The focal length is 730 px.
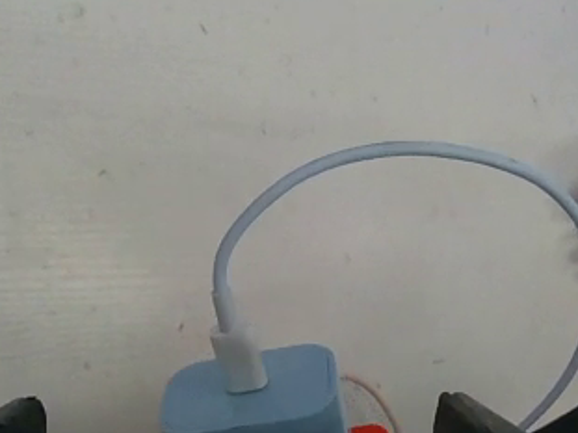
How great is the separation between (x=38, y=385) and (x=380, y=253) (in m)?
0.19

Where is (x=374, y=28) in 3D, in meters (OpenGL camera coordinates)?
(0.047, 0.103, -0.412)

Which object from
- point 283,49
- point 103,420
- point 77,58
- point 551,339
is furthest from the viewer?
point 551,339

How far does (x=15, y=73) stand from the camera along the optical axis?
11.06 inches

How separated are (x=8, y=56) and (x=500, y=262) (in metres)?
0.30

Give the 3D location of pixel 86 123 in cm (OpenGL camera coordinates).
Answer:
(-8.1, 3.7, -29.4)

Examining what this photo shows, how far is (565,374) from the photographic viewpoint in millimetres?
445

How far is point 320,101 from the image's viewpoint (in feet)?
1.23

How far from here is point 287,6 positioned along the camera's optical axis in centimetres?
37.5

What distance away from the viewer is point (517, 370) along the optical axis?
0.43 m

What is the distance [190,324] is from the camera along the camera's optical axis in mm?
303

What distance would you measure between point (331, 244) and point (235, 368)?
0.21 metres

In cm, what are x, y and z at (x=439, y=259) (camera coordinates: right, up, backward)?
(8.5, -2.5, -40.8)

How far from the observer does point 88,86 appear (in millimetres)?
298

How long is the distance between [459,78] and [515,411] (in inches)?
8.01

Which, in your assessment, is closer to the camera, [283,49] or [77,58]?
[77,58]

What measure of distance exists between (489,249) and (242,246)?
0.588 ft

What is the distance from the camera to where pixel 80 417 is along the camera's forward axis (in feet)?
0.88

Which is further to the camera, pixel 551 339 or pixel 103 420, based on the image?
pixel 551 339

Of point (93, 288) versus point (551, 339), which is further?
point (551, 339)

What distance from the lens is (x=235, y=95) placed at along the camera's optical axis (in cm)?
34.3

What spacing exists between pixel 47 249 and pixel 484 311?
258 mm

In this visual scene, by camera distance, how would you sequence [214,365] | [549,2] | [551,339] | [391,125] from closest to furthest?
[214,365] < [391,125] < [551,339] < [549,2]
